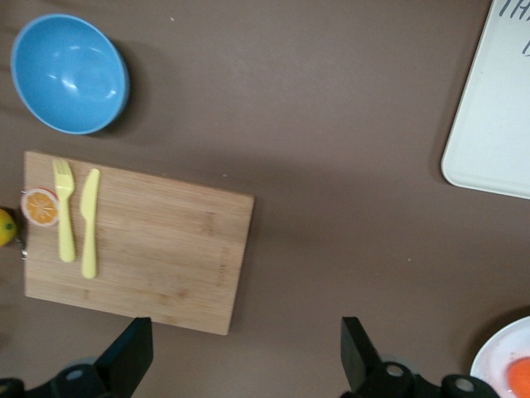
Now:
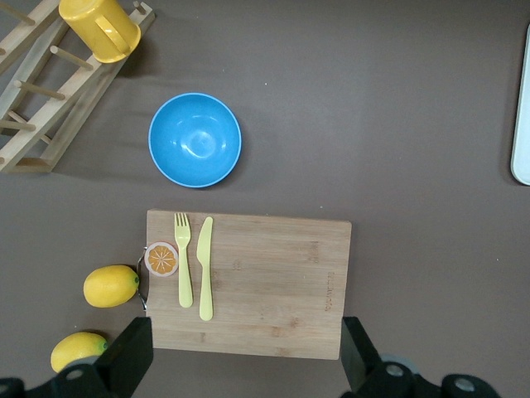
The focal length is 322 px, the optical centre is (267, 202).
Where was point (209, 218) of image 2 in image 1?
[96, 170]
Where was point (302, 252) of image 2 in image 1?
[196, 222]
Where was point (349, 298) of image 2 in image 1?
[246, 276]
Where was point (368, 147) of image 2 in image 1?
[285, 114]
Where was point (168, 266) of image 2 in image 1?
[48, 216]
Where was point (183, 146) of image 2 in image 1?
[66, 81]
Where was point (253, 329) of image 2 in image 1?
[140, 294]
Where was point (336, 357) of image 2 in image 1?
[224, 333]
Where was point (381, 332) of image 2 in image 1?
[275, 314]
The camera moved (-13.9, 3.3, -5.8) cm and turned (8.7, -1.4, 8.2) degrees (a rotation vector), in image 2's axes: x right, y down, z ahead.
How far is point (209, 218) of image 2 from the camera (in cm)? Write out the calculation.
In image 1: (96, 170)
Lens distortion: small
Without the rotation = (96, 170) rotated by (-8.7, 1.4, -8.2) degrees = (106, 243)
Parallax in x = 106 - 209 = -103 px
Pixels from centre = 106 - 267 = -161 px
Depth = (focal length × move right - pixels from centre × move ahead) / parallax = (322 × (-13.9) - (-161) × (-5.8)) / (-103) = (-4475.8 - 933.8) / (-103) = -5409.6 / (-103) = 52.5 cm
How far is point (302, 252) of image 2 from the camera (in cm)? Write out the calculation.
In image 1: (196, 222)
Lens distortion: small
Without the rotation = (196, 222) rotated by (-8.7, 1.4, -8.2) degrees = (210, 281)
Parallax in x = 210 - 302 = -92 px
Pixels from centre = 210 - 267 = -57 px
Depth = (focal length × move right - pixels from centre × move ahead) / parallax = (322 × (-13.9) - (-57) × (-5.8)) / (-92) = (-4475.8 - 330.6) / (-92) = -4806.4 / (-92) = 52.2 cm
